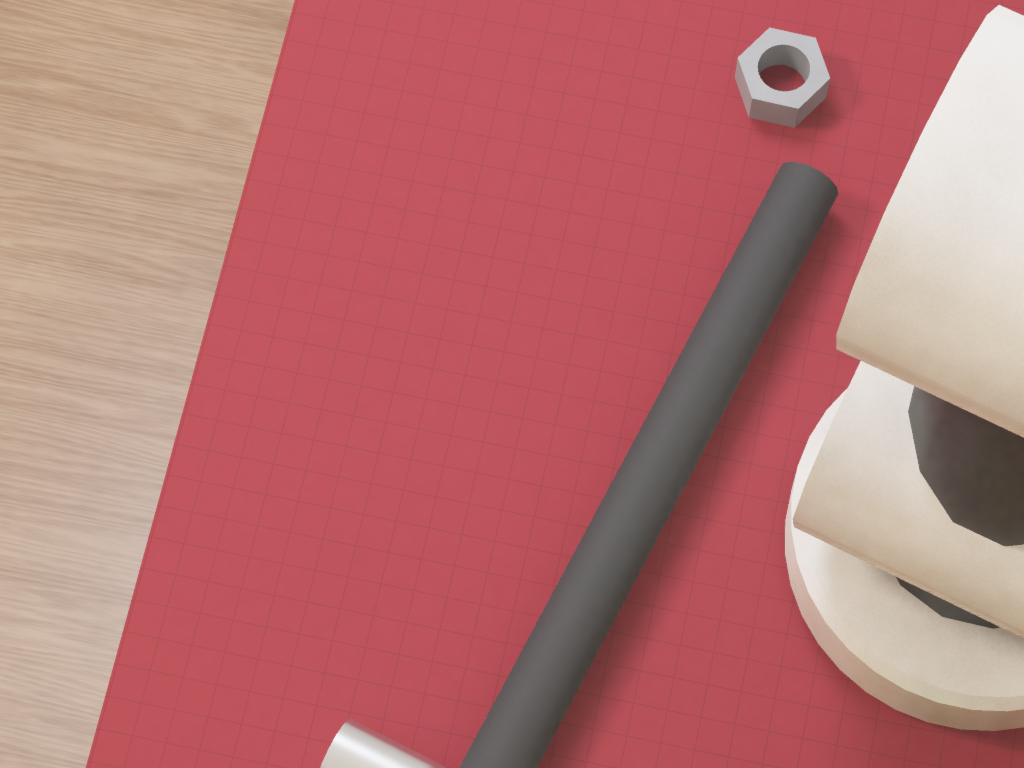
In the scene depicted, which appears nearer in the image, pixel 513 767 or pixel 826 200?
pixel 513 767

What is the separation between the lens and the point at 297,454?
1132 millimetres

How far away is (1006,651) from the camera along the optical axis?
3.505 ft

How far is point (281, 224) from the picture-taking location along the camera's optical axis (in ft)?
3.83

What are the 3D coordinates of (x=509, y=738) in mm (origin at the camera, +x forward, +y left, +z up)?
(1066, 1, -126)

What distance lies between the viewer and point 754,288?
1.13 m

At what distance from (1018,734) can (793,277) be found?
0.19m

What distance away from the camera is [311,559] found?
111.7 centimetres

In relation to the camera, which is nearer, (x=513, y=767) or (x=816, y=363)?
(x=513, y=767)

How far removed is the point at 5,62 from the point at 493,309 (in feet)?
2.99

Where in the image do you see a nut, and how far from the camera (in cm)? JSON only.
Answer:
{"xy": [789, 55], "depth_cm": 118.5}

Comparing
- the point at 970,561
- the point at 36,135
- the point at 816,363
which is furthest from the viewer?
the point at 36,135

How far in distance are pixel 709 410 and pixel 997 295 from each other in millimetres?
311

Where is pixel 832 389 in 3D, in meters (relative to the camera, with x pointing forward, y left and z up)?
(1.142, -0.122, -0.002)

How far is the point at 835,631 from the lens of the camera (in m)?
1.07

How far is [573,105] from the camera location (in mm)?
1186

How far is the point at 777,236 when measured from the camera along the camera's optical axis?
3.733 feet

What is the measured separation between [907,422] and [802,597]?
0.429ft
